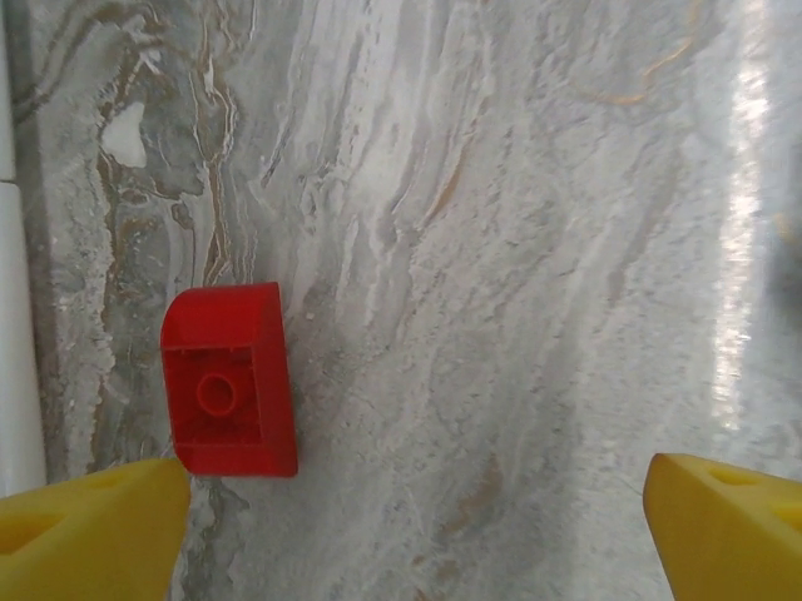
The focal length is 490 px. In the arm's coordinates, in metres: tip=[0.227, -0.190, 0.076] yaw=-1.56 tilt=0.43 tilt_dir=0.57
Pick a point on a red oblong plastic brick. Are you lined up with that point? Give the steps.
Red oblong plastic brick: at (223, 353)
Going straight down, the gripper lands at: (460, 396)
Gap right in the picture ≈ -0.067 m
Gap up in the picture ≈ 0.016 m
Picture right, in the arm's axes = (cos(yaw), sin(yaw)) = (cos(-1.56), sin(-1.56)) = (0.011, -1.000)
Picture up, in the arm's axes = (-sin(yaw), cos(yaw)) = (1.000, 0.011)
Move = gap right × picture right + gap up × picture up = -0.067 × (0.011, -1.000) + 0.016 × (1.000, 0.011) = (0.015, 0.067) m
Target = tip + move = (0.227, -0.190) + (0.015, 0.067) = (0.242, -0.123) m
Length of the move = √(0.015² + 0.067²) = 0.069 m
Lined up (within 0.02 m)? 0.069 ≥ 0.02, so no
